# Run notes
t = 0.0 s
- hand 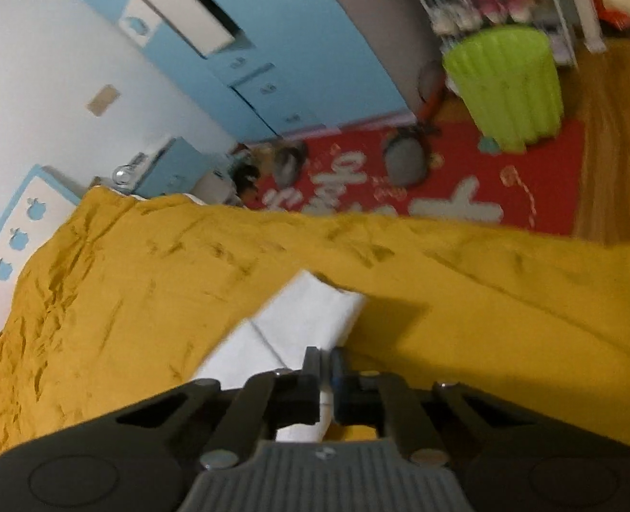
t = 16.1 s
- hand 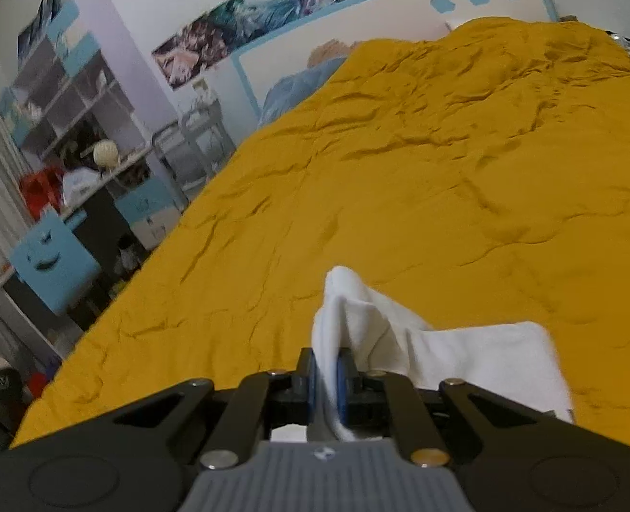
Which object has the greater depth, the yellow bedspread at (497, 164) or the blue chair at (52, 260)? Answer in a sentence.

Of the yellow bedspread at (497, 164) and the blue chair at (52, 260), the more remote from the camera is the blue chair.

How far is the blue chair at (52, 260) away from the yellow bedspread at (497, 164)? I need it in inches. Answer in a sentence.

Between the blue chair at (52, 260) and the yellow bedspread at (497, 164), the distance is 76.3 inches.

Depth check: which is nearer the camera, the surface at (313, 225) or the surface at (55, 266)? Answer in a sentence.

The nearer to the camera, of the surface at (313, 225) and the surface at (55, 266), is the surface at (313, 225).

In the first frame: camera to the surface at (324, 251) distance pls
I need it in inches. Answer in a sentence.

The image puts the surface at (324, 251) at a depth of 10.5 inches.

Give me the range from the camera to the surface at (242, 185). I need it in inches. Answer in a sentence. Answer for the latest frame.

From where the picture was taken, the surface at (242, 185) is about 37.5 inches away.

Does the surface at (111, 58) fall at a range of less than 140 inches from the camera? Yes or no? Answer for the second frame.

Yes.

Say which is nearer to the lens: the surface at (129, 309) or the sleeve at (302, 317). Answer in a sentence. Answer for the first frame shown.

Measured from the camera, the closer of the surface at (129, 309) and the sleeve at (302, 317) is the sleeve at (302, 317).

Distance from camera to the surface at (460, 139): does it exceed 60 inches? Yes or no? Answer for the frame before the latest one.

No.

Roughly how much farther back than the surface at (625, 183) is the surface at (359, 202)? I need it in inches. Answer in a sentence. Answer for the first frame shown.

How much farther the surface at (359, 202) is than the surface at (625, 183) from the camera: 22.0 inches.

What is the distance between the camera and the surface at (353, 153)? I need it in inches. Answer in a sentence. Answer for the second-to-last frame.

The surface at (353, 153) is at a depth of 54.8 inches.

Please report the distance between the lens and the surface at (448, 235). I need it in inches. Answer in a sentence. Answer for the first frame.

The surface at (448, 235) sits 9.7 inches from the camera.

